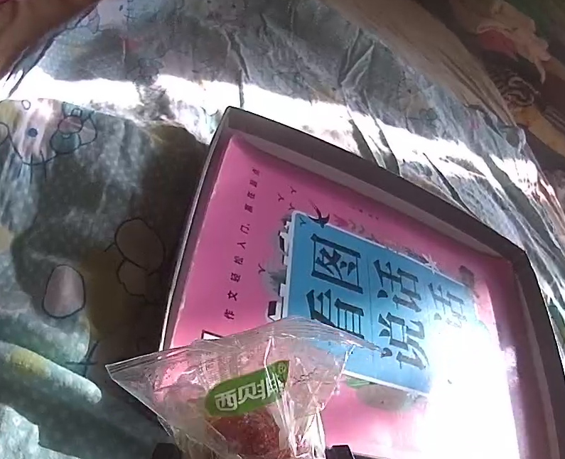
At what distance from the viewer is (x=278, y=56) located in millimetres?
474

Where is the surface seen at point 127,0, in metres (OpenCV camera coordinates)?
(-0.158, -0.262, 0.415)

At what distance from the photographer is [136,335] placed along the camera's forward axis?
0.19 metres

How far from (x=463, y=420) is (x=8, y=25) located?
0.53m

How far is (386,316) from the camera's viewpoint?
10.79 inches

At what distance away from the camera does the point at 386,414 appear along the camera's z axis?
0.23 m

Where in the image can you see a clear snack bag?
[245, 404]

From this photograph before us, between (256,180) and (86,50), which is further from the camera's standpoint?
(86,50)

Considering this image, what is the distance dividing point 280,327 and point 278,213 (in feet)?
0.64

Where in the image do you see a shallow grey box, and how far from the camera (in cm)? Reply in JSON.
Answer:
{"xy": [547, 354], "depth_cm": 31.0}

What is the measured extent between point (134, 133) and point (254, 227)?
9.9 centimetres

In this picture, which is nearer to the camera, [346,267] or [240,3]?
[346,267]

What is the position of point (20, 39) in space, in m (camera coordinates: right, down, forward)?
(-0.234, -0.197, 0.334)

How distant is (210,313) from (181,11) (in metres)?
0.42

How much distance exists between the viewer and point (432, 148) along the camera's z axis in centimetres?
53.3

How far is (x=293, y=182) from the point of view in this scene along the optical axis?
323mm

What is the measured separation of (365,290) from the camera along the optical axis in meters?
0.28

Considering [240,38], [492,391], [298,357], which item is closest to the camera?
[298,357]

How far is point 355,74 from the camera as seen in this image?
21.31 inches
